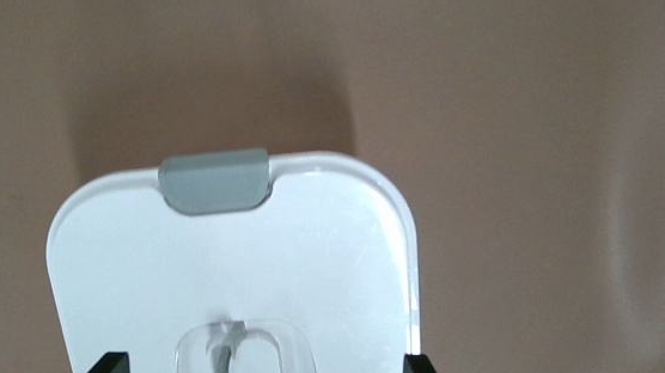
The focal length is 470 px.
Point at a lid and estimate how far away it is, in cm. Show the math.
Location: (250, 275)
Edge pixels: (60, 318), (419, 318)
Apparent size = 419 − 60 = 359 px
Physical size ≈ 23.7 cm
Depth = focal length × physical size ÷ apparent size = 470 × 23.7 ÷ 359 = 31.0 cm
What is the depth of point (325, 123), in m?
0.418
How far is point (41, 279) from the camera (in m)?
0.454
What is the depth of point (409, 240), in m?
0.291
